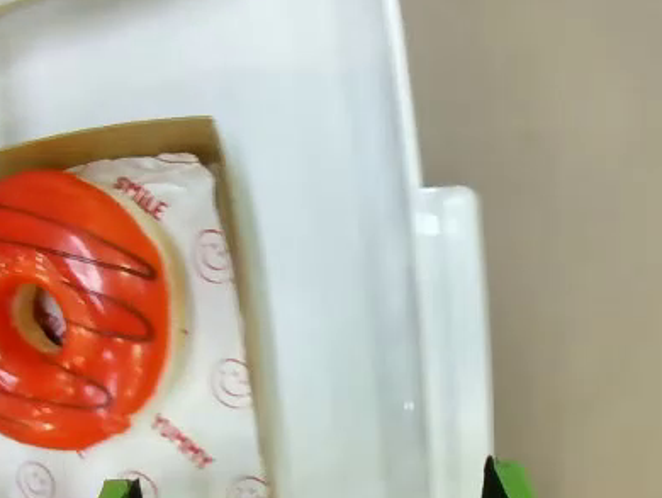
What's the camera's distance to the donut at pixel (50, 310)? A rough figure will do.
Estimated at 0.19 metres.

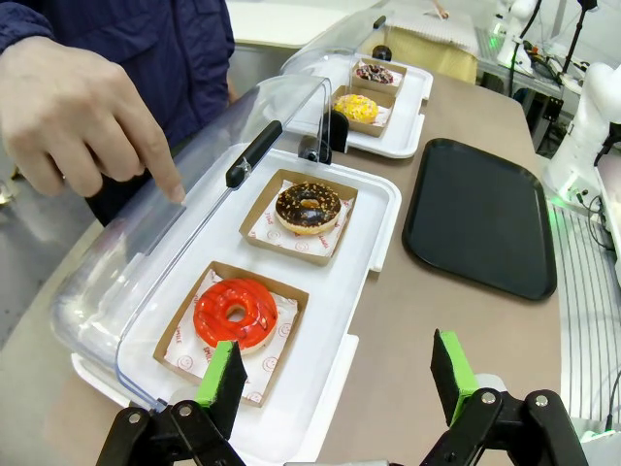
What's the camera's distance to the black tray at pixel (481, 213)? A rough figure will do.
Estimated at 0.56 metres.

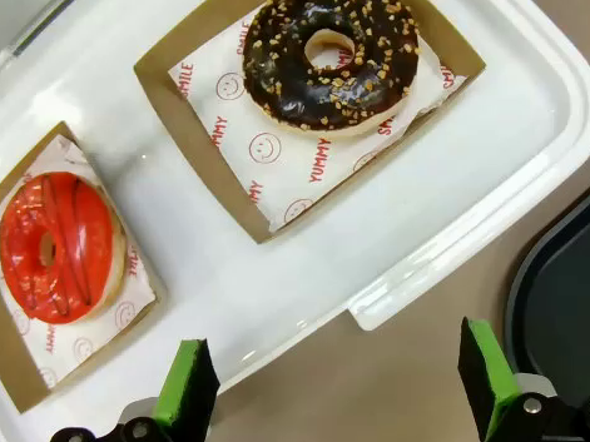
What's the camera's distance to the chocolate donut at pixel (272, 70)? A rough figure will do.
Estimated at 0.22 metres.

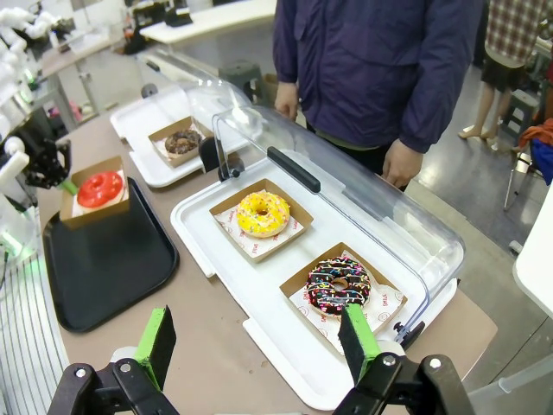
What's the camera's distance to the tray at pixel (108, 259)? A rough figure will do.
Estimated at 0.54 metres.

